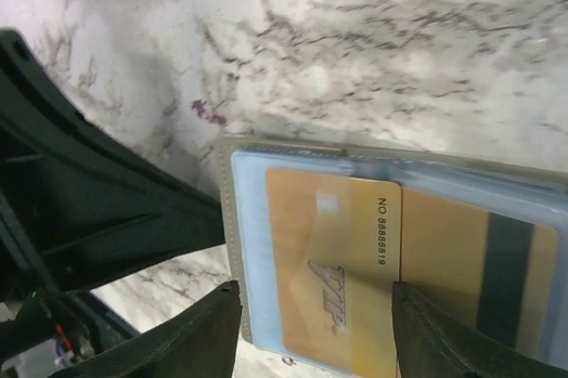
the gold credit card seen at 334,224 ahead of fingertips along the gripper's pointing direction (m)	0.02
